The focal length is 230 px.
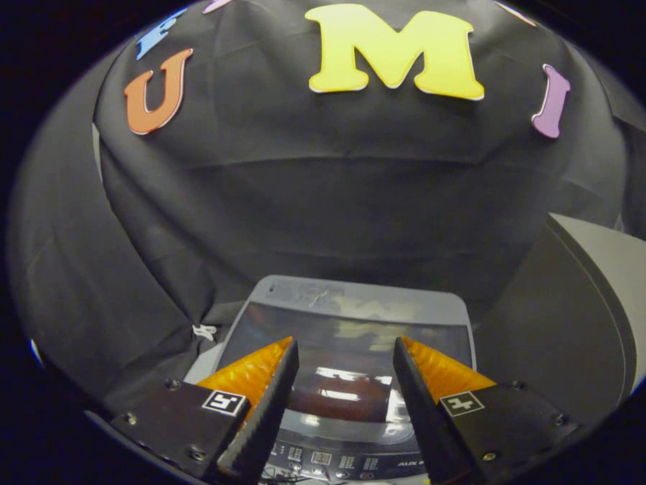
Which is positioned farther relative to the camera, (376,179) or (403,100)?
(376,179)

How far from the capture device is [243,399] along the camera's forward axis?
67 mm

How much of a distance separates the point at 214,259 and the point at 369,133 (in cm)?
72.8

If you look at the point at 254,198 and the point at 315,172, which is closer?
the point at 315,172

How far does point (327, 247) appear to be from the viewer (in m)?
0.691

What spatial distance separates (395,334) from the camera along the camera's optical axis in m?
0.261

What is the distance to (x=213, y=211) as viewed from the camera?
652 mm

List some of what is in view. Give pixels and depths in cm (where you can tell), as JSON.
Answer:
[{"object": "small white tie", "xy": [203, 332]}, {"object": "grey top-loading washing machine", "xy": [352, 294], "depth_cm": 30.9}, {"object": "control panel", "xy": [330, 463]}]

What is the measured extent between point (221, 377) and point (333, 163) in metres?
0.502

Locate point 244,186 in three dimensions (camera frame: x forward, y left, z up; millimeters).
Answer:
(577, 214, 170)

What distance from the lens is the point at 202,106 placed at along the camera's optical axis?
1.349ft

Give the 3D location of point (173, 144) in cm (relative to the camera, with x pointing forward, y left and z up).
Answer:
(49.1, 43.5, 31.8)

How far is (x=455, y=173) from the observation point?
457 millimetres

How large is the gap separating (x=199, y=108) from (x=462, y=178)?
2.239 feet

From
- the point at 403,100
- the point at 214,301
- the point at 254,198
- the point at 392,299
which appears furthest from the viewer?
the point at 214,301

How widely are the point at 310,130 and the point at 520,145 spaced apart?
0.507 metres

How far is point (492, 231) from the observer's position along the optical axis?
54.8 cm

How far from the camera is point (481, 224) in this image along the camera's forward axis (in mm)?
542
